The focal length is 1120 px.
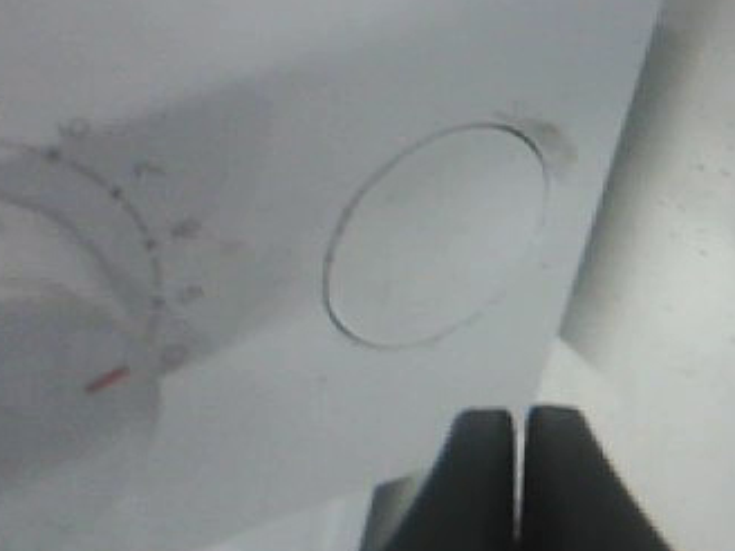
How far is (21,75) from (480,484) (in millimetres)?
57

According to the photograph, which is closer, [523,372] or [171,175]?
[171,175]

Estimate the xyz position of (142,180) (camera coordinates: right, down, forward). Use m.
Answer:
(-0.023, -0.010, 0.121)

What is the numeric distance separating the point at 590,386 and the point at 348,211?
0.259 feet

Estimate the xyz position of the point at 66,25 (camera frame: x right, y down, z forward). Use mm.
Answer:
(-28, -23, 108)

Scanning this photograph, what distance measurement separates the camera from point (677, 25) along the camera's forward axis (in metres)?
0.17

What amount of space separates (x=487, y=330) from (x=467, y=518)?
77mm

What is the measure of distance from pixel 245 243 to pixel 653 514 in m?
0.10

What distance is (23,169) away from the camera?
0.372 ft

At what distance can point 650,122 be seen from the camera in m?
0.18

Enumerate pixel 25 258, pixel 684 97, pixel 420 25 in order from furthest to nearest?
pixel 684 97 > pixel 420 25 > pixel 25 258

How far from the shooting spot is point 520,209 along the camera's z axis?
0.16 metres

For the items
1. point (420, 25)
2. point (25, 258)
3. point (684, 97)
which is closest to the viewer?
point (25, 258)

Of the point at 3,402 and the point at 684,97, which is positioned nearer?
the point at 3,402

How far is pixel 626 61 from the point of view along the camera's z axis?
0.15 m

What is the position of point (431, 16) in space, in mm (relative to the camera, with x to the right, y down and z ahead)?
(7, -30, 128)

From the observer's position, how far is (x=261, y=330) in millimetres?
144

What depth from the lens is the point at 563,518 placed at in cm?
9.3

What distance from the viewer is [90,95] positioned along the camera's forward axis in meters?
0.11

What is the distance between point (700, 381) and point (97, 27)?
0.11 m

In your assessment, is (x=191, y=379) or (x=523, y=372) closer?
(x=191, y=379)

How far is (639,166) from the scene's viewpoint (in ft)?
0.59

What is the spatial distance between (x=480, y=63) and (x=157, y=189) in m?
0.04
